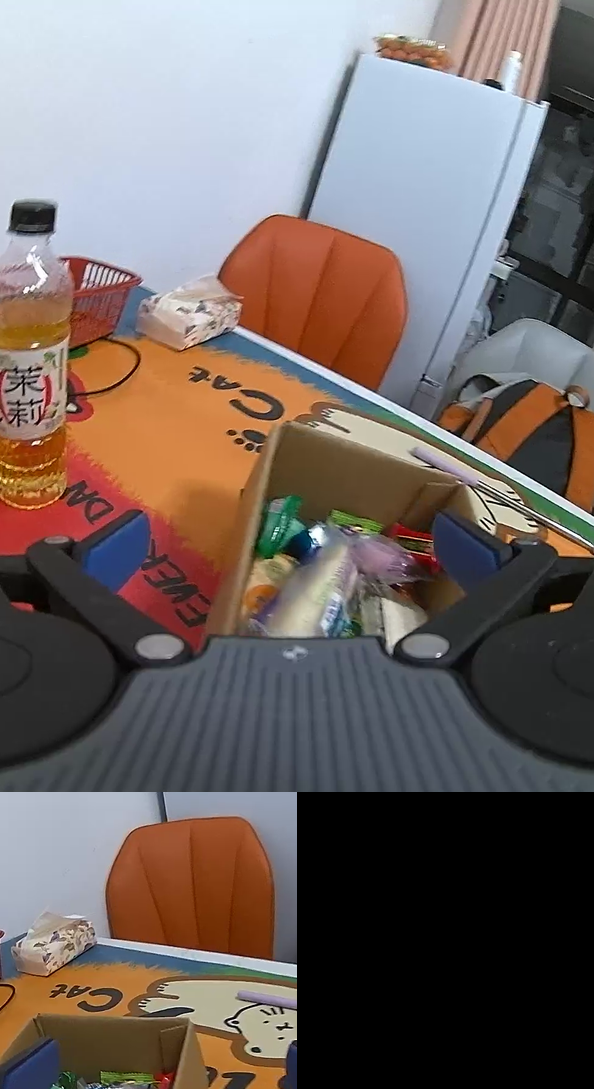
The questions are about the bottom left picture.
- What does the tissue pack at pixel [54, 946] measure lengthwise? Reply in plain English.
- Probably 15.3 cm.
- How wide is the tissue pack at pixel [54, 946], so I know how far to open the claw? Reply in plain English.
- Around 9.4 cm across.
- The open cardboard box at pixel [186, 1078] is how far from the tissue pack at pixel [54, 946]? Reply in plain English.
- approx 46.7 cm
